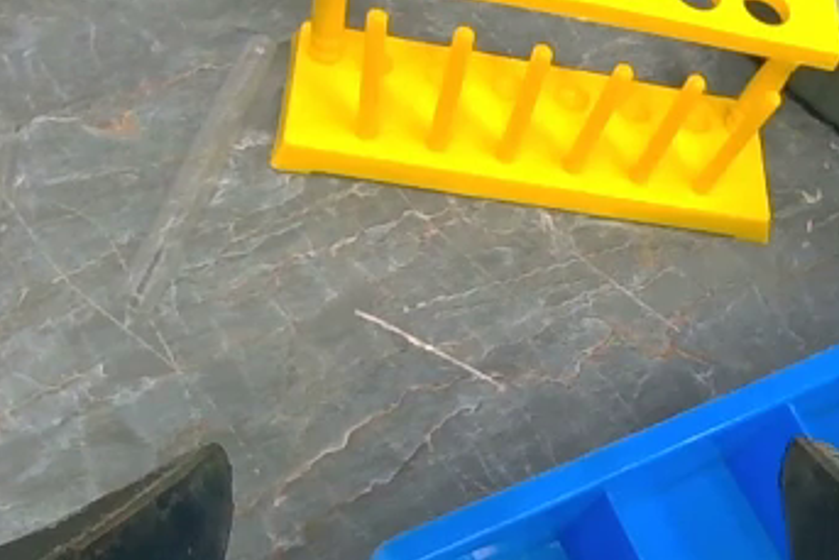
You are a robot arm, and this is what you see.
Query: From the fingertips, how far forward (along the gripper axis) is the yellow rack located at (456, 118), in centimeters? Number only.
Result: 28.2
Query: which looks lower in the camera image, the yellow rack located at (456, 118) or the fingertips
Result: the fingertips
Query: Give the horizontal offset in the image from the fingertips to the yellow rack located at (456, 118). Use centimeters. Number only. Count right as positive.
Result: -2.5
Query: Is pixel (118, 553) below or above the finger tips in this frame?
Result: below
